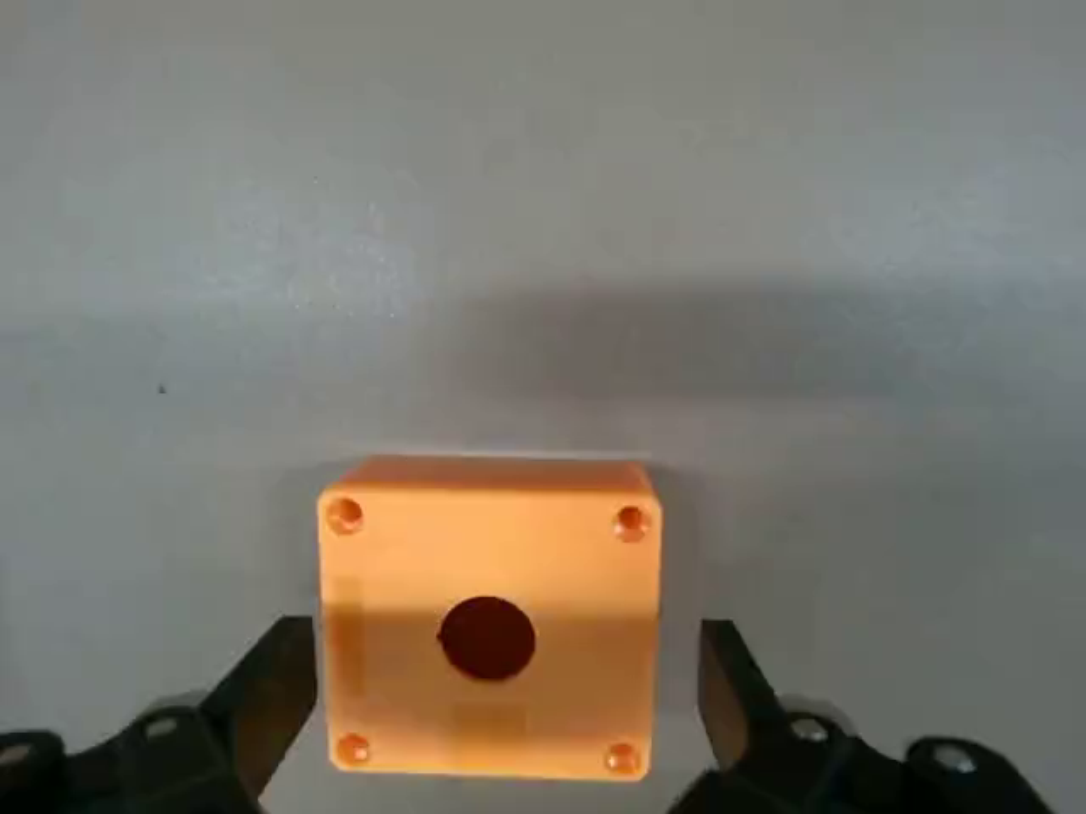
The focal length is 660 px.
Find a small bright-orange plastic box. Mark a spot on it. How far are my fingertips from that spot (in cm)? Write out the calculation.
Where the fingertips would meet: at (511, 630), depth ≈ 15.6 cm
Small bright-orange plastic box: at (577, 680), depth ≈ 15.2 cm
Ahead = object depth - fingertip depth = 15.2 - 15.6 = -0.4 cm
Right of the fingertips ≈ 1.6 cm
Down from the fingertips ≈ 1.1 cm
Distance = √(ahead² + right² + down²) = √((-0.4)² + 1.6² + 1.1²) = 2.0 cm
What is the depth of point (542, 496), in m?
0.146
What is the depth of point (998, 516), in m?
0.177
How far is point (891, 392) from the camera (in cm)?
17.2
